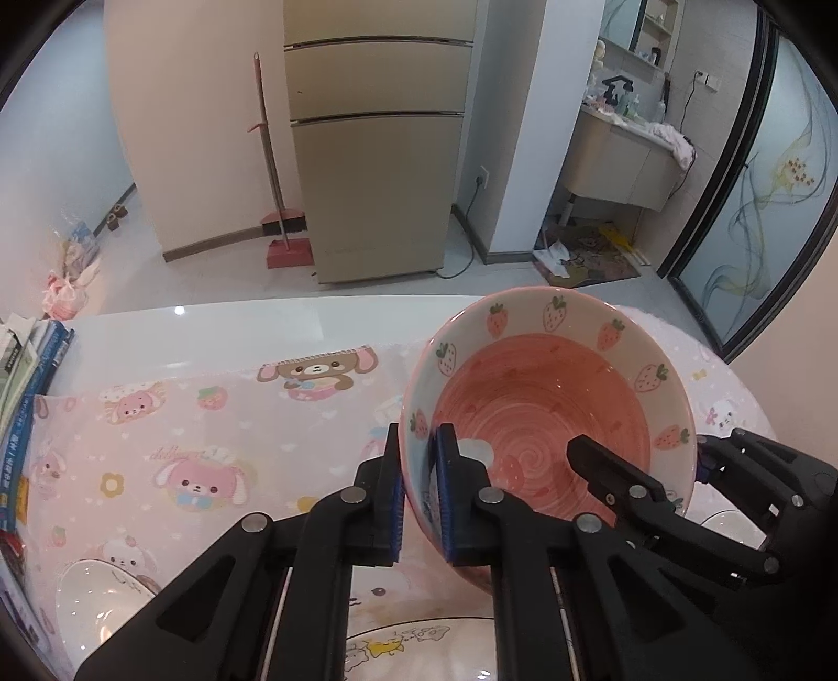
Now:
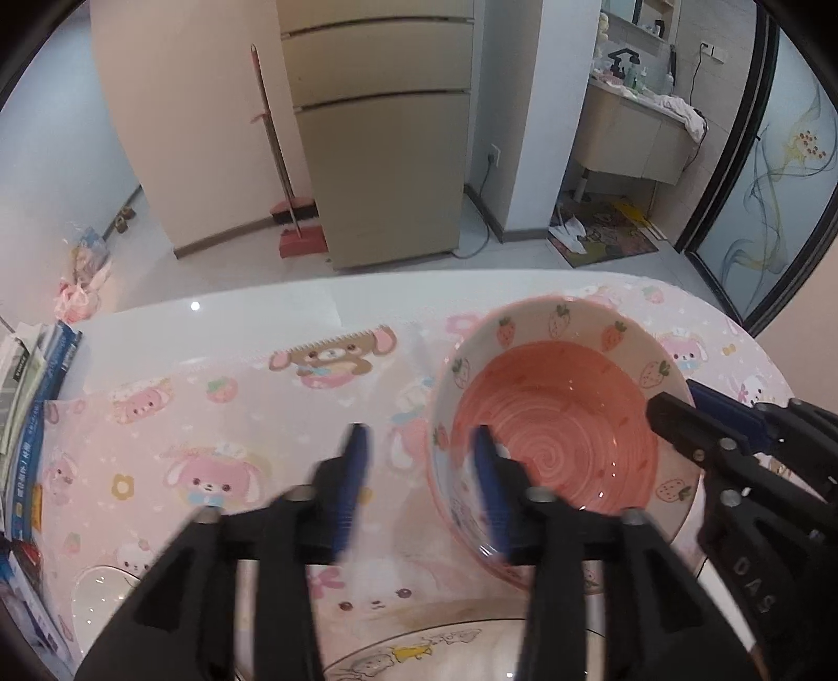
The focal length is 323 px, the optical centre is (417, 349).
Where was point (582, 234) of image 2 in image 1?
[565, 258]
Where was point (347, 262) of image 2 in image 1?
[332, 277]
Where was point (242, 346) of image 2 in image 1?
[233, 357]
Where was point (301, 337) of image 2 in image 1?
[286, 352]
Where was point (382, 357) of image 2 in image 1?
[363, 374]
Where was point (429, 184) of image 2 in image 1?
[417, 204]
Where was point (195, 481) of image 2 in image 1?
[184, 482]
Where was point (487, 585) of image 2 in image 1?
[455, 586]
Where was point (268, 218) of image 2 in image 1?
[257, 228]
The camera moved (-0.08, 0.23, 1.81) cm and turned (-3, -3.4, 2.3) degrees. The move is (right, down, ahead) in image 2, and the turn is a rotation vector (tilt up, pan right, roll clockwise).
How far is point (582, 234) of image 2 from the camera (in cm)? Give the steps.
Match in image 1: (565, 258)
Lens distortion: too large to triangulate
Depth ≈ 142.8 cm
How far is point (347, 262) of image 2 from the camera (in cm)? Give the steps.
Match in image 1: (332, 277)
Lens distortion: small
Corrected for the turn = (332, 277) rotated by (3, 3.4, -2.3) degrees = (348, 263)
Parallax in x = 348 - 347 = 1 px, too small to triangulate
Depth ≈ 121.2 cm
